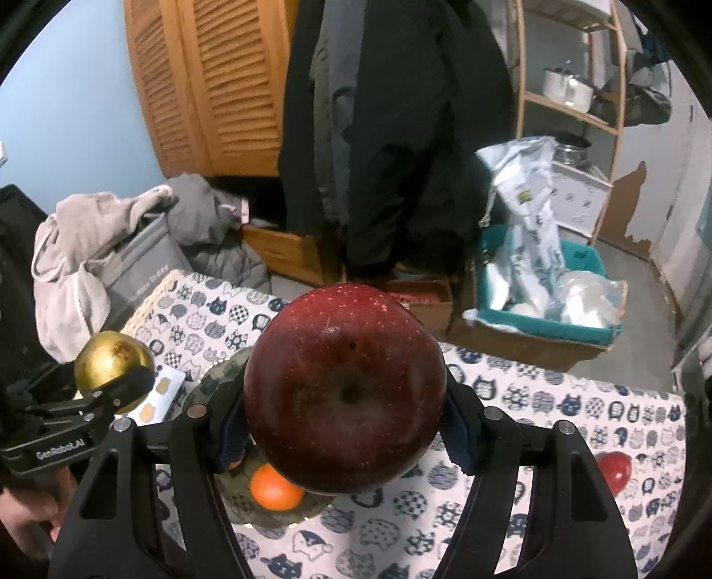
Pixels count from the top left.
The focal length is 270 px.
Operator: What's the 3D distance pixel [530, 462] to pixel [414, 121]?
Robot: 0.480 meters
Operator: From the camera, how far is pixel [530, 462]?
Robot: 0.058 meters
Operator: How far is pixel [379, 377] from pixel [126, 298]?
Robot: 0.614 meters
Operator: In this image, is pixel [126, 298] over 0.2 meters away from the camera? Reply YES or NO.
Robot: YES
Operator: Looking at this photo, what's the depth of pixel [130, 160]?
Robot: 0.770 meters
